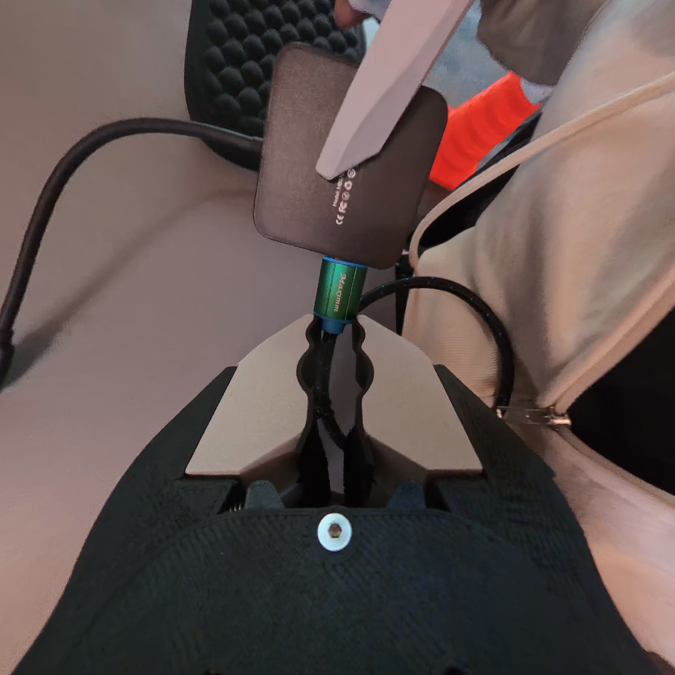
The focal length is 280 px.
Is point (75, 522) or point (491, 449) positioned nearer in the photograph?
point (491, 449)

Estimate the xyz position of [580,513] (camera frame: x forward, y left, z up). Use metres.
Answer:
(0.121, -0.104, -0.075)

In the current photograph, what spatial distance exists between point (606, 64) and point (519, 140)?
7.4 centimetres

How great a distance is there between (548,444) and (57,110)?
0.32m

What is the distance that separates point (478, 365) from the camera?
0.18 metres

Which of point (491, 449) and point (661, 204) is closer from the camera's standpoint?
point (491, 449)

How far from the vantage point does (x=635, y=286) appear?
0.11 metres

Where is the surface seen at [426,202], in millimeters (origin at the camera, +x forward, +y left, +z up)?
(335, -105, 159)

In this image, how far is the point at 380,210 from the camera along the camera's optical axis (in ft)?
0.35

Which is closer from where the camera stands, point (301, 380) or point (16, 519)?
point (301, 380)

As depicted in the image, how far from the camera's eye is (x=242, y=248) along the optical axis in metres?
0.18

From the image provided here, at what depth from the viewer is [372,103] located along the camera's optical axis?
3.17 inches

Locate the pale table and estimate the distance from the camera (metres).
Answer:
(128, 292), 0.155 metres

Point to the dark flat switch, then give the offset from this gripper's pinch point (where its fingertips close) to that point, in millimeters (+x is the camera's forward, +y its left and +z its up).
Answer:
[303, 164], offset (-43, 12, 52)

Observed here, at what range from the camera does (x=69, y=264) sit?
14.8 cm

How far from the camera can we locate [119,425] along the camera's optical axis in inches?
5.59

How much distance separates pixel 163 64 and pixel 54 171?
0.405 ft

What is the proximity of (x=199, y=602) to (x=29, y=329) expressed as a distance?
167 mm

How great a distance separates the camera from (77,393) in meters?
0.14

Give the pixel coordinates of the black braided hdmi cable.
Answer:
(486, 317)
